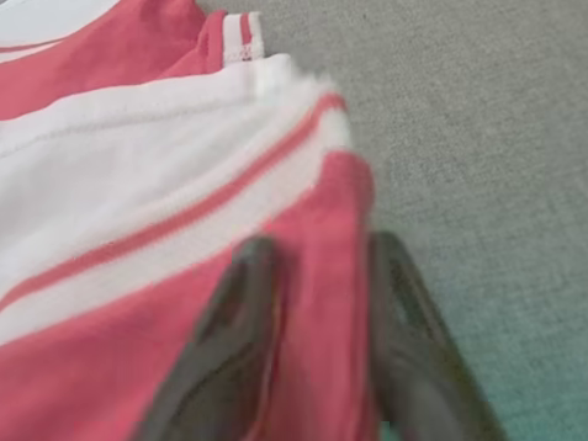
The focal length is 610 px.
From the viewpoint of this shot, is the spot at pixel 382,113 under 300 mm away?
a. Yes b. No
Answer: a
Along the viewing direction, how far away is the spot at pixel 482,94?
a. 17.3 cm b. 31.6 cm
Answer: a
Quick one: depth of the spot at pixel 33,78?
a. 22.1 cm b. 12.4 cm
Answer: a
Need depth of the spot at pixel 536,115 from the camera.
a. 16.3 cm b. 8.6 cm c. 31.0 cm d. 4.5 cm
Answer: a
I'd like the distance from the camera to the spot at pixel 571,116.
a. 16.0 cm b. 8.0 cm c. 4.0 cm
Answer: a
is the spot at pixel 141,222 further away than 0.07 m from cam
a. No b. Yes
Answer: b
